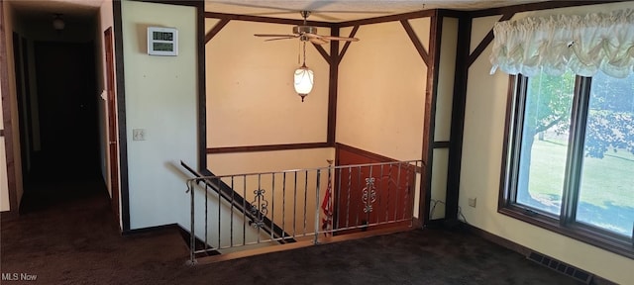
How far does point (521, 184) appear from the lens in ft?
14.4

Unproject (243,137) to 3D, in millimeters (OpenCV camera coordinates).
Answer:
(-964, -71, 5953)

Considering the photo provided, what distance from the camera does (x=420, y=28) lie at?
190 inches

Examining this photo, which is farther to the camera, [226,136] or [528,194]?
[226,136]

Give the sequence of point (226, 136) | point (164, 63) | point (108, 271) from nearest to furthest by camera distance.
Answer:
1. point (108, 271)
2. point (164, 63)
3. point (226, 136)

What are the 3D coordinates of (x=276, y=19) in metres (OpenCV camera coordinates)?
(-0.51, -1.57, 5.82)

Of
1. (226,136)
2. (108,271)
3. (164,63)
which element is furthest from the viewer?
(226,136)

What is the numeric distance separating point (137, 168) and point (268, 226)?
1776 mm

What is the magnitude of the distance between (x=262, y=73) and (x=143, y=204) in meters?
2.37

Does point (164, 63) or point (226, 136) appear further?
point (226, 136)

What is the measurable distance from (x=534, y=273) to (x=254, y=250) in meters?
2.44

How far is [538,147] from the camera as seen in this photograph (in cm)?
420

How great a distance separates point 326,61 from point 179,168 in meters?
2.77

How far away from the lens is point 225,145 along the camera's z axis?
230 inches

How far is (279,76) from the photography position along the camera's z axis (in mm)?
6062

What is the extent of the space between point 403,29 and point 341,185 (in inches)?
96.4

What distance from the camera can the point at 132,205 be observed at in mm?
4285

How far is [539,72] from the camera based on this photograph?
3.92 m

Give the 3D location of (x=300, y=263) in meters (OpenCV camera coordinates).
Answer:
(-0.14, 1.04, 3.92)

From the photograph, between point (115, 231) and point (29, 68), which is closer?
point (115, 231)

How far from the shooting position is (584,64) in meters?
3.50

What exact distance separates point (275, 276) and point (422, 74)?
103 inches

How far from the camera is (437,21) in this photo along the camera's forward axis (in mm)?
4578
